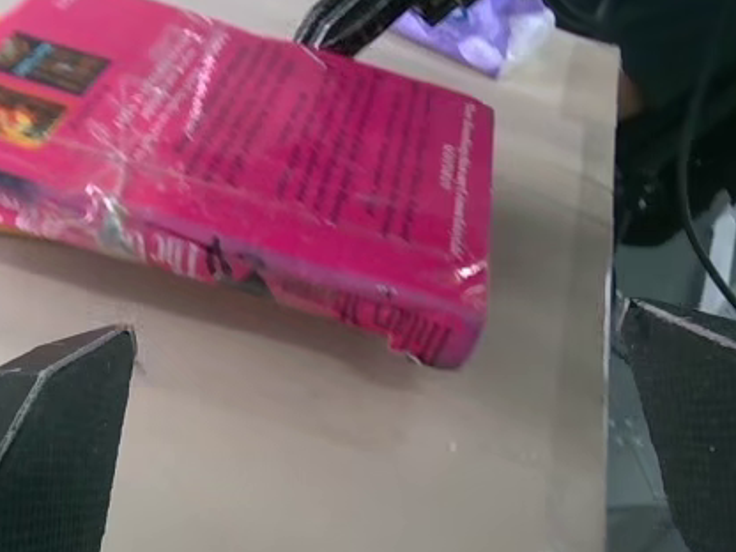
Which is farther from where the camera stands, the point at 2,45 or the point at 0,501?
the point at 2,45

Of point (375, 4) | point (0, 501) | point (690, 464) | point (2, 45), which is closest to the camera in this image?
point (0, 501)

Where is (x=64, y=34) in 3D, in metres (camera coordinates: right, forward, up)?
(-0.134, 0.303, 0.107)

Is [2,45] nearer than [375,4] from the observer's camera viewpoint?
Yes

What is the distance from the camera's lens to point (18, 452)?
6.3 cm

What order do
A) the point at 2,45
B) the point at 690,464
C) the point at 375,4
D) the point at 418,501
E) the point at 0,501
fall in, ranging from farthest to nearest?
the point at 375,4
the point at 2,45
the point at 418,501
the point at 690,464
the point at 0,501

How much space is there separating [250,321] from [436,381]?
0.07 meters

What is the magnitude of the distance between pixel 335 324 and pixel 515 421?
0.08 m

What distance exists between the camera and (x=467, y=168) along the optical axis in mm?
306

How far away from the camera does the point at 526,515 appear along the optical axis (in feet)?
0.76

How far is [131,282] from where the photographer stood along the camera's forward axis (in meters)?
0.26

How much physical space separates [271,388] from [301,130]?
0.12 m

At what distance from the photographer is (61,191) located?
237 millimetres

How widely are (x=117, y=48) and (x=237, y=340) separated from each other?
149 millimetres

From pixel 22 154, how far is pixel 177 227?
0.06 meters

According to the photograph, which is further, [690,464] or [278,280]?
[278,280]

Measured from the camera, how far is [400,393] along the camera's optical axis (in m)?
0.26

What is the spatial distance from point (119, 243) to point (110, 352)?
16.7cm

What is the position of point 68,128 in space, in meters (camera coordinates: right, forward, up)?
(-0.114, 0.259, 0.056)

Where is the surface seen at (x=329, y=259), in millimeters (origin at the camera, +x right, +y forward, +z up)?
(-14, 248, 6)

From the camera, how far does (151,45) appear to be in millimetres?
315

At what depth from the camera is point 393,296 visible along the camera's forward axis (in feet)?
0.81

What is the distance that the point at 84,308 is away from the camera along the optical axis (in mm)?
246
